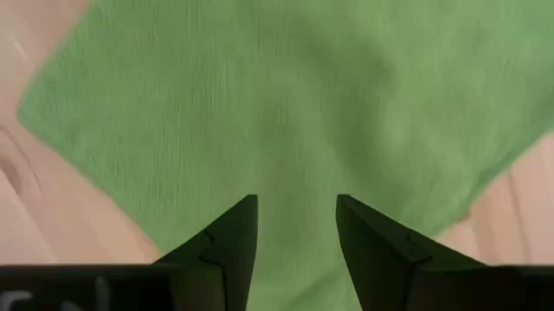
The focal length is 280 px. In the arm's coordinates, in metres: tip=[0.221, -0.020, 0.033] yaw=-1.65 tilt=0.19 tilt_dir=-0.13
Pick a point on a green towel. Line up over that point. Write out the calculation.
Green towel: pixel (286, 103)
Spot straight below the gripper: (297, 181)
Error right in the picture: about -0.007 m
Error up in the picture: about 0.040 m
Picture right, in the arm's axes = (cos(yaw), sin(yaw)) = (cos(-1.65), sin(-1.65)) = (-0.079, -0.997)
Picture up, in the arm's axes = (-sin(yaw), cos(yaw)) = (0.997, -0.079)
Move = error right * picture right + error up * picture up = -0.007 * (-0.079, -0.997) + 0.040 * (0.997, -0.079) = (0.040, 0.004) m
New position = tip + move = (0.221, -0.020) + (0.040, 0.004) = (0.261, -0.016) m
Length of the move = sqrt(0.040^2 + 0.004^2) = 0.040 m
Lined up to begin with (within 0.02 m)? 0.040 >= 0.02, so no
